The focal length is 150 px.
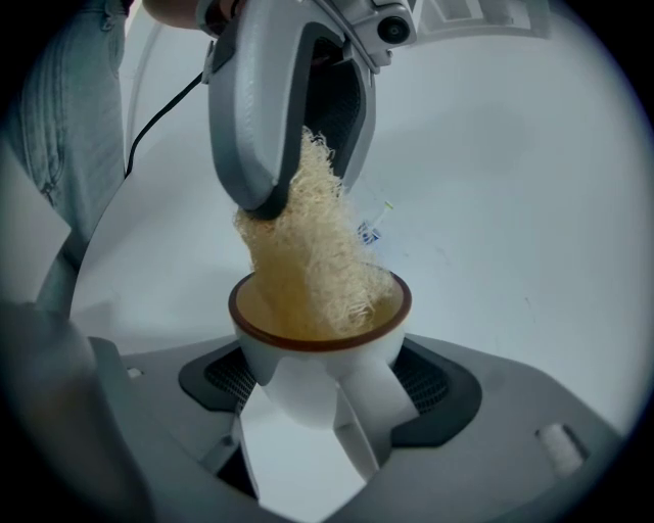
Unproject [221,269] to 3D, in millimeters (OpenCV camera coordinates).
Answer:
(-212, 18, 279)

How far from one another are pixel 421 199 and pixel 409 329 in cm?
37.7

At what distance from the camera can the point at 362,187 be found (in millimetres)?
543

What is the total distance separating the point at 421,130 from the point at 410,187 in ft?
0.70

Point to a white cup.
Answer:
(321,353)

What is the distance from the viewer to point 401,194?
432 mm

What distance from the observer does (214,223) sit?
30.1cm

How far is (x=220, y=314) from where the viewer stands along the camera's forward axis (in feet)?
0.83

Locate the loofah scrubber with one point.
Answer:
(313,255)

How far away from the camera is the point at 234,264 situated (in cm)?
29.0

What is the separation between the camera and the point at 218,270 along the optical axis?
277 mm

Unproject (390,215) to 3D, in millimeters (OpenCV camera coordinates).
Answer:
(207, -144, 459)

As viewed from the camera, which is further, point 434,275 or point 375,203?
point 375,203

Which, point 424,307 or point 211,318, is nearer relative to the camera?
point 211,318

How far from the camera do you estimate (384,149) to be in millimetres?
468

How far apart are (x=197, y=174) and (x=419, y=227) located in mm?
628

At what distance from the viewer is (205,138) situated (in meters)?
0.32

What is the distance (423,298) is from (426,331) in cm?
9.2
